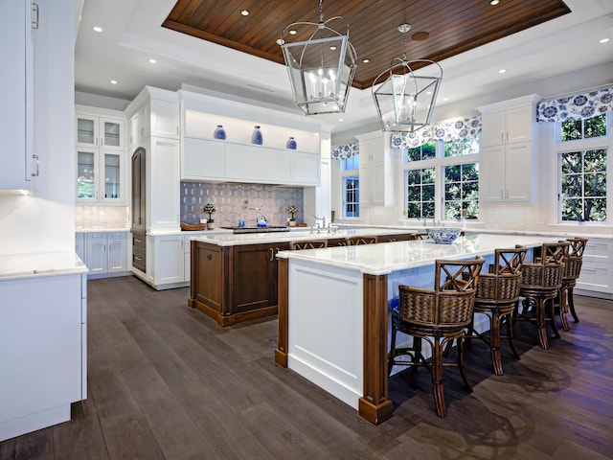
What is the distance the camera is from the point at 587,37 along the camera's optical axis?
14.1 feet

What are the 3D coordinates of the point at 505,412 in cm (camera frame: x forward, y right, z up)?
(211, 116, -107)

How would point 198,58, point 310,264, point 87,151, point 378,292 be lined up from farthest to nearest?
point 87,151 → point 198,58 → point 310,264 → point 378,292

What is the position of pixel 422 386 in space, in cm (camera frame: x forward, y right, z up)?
(244, 79, -106)

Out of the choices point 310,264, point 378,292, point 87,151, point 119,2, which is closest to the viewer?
point 378,292

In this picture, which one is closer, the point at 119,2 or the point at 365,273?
the point at 365,273

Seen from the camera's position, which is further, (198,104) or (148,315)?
(198,104)

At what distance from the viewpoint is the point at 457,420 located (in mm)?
2033

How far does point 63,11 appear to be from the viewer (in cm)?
246

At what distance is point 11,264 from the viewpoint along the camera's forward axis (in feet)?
6.69

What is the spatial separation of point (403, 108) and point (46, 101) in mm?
2688

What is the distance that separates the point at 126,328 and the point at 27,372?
1.79 metres

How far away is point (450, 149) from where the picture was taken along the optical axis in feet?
23.1

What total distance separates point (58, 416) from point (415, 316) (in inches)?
82.6

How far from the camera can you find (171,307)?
4.46 metres

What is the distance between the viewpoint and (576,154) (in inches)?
214

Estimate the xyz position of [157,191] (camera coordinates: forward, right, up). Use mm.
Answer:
(5516, -2281, 594)

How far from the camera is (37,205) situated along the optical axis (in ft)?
8.15

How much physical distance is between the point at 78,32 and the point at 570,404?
5.78 metres

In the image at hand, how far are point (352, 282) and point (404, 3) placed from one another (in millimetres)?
3352

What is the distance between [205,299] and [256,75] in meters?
3.64

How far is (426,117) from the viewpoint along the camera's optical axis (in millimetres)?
3109

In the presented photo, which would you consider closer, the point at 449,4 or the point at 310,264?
the point at 310,264
